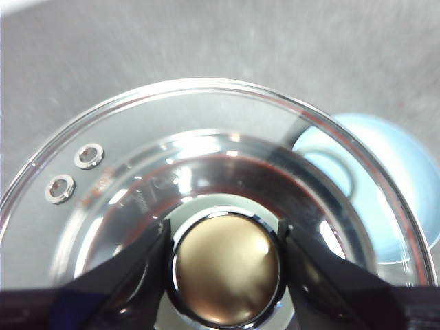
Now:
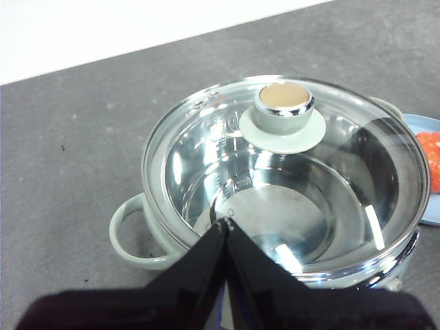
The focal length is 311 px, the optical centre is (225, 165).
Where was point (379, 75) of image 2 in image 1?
[320, 51]
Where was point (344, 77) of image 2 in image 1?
[283, 55]
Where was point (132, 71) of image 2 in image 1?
[19, 51]
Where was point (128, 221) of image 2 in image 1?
hidden
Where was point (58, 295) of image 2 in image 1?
on the gripper
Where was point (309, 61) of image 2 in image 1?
[243, 30]
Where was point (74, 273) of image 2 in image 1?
out of view
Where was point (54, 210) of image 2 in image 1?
out of view
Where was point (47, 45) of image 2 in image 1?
out of view
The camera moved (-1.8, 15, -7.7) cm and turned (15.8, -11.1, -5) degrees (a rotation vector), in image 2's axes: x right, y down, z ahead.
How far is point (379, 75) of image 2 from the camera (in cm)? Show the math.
Same point in image 1: (320, 51)
Lens distortion: small
Without the rotation = (320, 51) rotated by (-15.8, 11.1, 5) degrees = (390, 148)
Shift in y = 148 - 75 = 73 px
Pixels from centre = 148 - 165 = -17 px
Depth = (focal length · move down - pixels from centre · move ahead) / shift = (311 · 15 - (-17) · (-7.7)) / 73 = (4665 - 130.9) / 73 = 4534.1 / 73 = 62.1 cm
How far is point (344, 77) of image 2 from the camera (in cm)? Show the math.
Same point in image 1: (283, 55)
Lens distortion: small
Without the rotation = (283, 55) rotated by (-15.8, 11.1, 5) degrees = (350, 150)
Shift in y = 150 - 77 = 73 px
Pixels from centre = 150 - 165 = -15 px
Depth = (focal length · move down - pixels from centre · move ahead) / shift = (311 · 15 - (-15) · (-7.7)) / 73 = (4665 - 115.5) / 73 = 4549.5 / 73 = 62.3 cm
